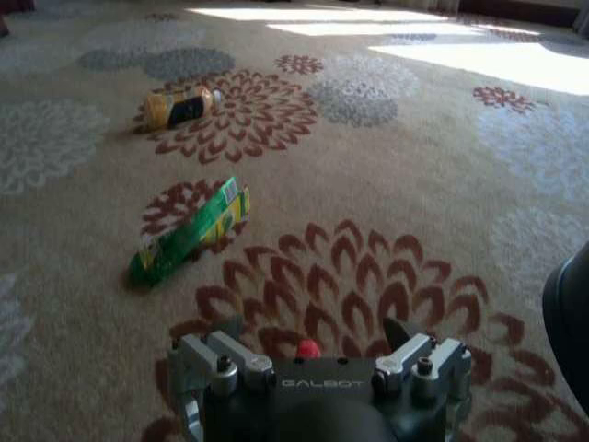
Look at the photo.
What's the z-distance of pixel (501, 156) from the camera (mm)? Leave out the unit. 830
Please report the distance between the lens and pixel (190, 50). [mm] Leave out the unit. 1339
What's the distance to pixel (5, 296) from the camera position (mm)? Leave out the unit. 461
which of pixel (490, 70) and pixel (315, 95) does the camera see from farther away pixel (490, 70)
